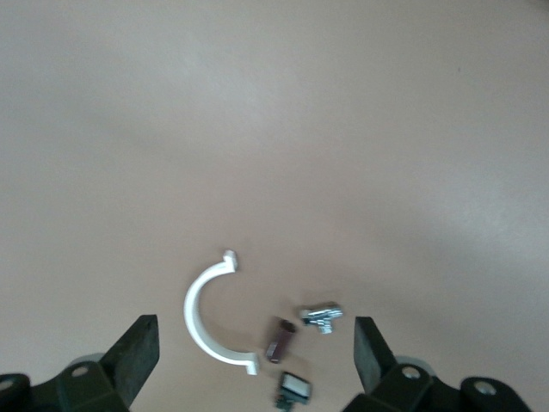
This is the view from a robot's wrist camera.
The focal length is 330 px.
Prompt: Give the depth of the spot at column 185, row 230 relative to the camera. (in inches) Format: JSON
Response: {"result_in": 20.3}

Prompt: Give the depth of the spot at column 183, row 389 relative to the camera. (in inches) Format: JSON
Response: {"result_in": 22.2}

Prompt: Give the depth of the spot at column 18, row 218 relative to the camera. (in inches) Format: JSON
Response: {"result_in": 21.8}

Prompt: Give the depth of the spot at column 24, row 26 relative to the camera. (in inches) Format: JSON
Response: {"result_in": 19.6}

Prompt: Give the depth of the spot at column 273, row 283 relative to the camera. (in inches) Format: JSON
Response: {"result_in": 20.1}

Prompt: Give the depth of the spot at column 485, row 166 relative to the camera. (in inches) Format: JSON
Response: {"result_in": 17.4}

